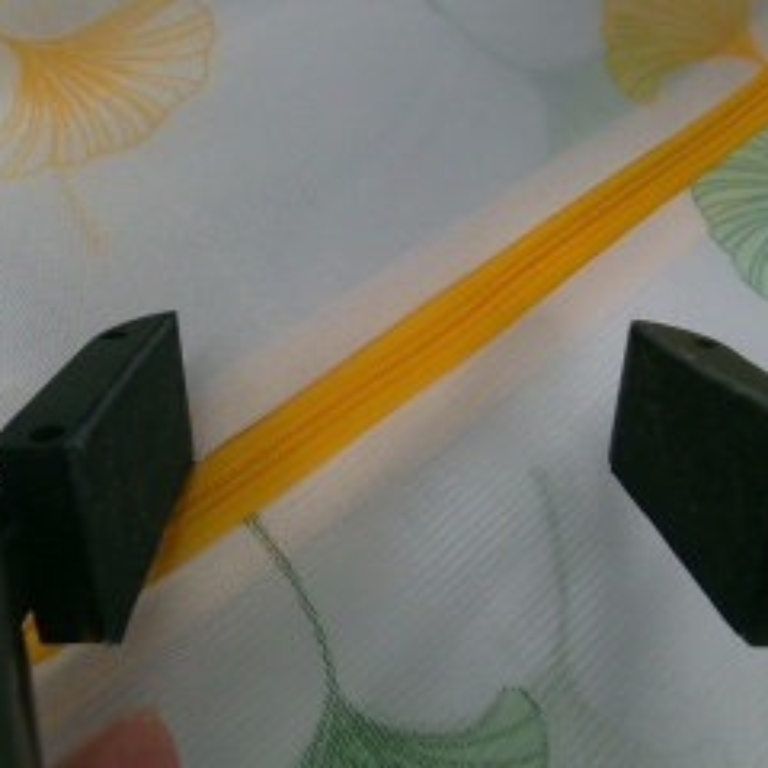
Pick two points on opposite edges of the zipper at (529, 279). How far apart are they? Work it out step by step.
True span ≈ 1.1 cm
Opposite edges: (506, 247), (543, 299)
Apparent span = sqrt((543 - 506)^2 + (299 - 247)^2) = 64 px
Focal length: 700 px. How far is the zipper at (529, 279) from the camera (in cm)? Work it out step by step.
Distance from the camera = focal length * true span / apparent span = 700 * 1.1 / 64 = 12.0 cm
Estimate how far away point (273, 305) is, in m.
0.114
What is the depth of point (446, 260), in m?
0.121
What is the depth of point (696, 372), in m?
0.082
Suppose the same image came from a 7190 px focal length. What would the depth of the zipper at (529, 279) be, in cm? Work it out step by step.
Distance from the camera = focal length * true span / apparent span = 7190 * 1.1 / 64 = 123.6 cm
